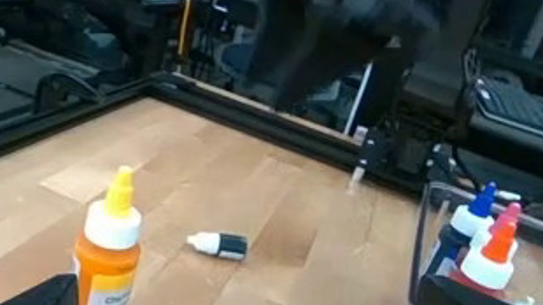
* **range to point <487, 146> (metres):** 1.062
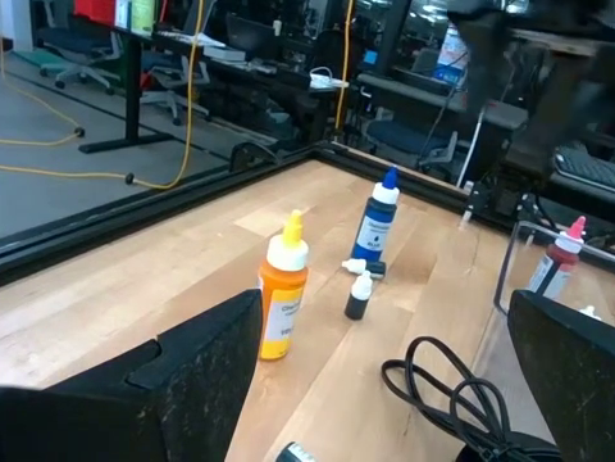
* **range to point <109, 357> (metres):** 0.297
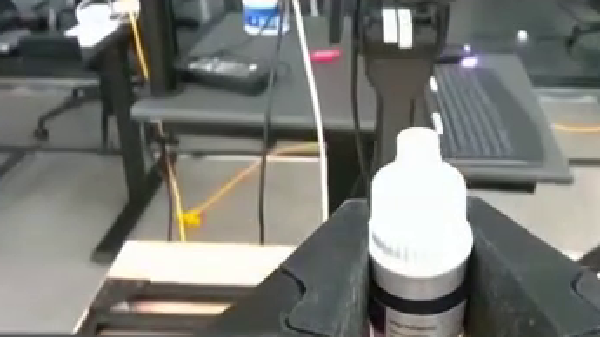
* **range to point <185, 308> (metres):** 0.785
